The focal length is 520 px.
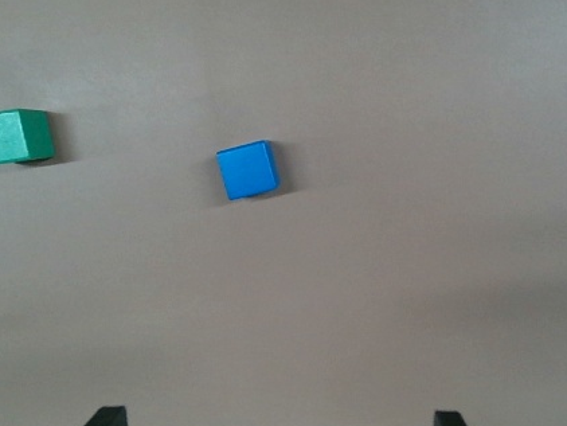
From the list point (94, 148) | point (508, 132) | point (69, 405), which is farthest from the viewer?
point (69, 405)

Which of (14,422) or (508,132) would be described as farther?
(14,422)

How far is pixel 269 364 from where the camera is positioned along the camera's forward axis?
597 millimetres

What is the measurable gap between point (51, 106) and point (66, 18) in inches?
3.66

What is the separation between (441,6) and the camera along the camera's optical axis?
0.525 metres

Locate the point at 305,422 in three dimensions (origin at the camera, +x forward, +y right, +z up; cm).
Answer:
(60.3, 2.6, -24.7)

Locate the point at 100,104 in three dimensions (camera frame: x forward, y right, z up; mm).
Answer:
(572, -194, 115)

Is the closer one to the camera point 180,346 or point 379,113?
point 379,113

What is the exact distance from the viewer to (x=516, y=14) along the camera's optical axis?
0.519 meters

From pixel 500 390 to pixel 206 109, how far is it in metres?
0.457

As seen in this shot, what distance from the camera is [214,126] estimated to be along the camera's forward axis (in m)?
0.564

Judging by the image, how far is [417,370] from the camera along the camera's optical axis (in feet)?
1.906

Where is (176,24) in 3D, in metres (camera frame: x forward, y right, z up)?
(0.553, -0.109, 0.194)

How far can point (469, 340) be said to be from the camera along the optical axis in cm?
57.0

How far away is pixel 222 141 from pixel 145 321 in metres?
0.224

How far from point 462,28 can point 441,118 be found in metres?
0.092

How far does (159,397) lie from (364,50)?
0.455m

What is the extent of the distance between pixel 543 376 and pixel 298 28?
1.547ft

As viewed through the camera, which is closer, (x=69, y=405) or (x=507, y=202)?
(x=507, y=202)

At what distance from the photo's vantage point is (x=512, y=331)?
1.851 feet

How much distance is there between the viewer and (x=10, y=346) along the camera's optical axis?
0.622 metres

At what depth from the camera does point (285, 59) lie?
54.7cm

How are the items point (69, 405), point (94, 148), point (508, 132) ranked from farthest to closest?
point (69, 405) > point (94, 148) > point (508, 132)
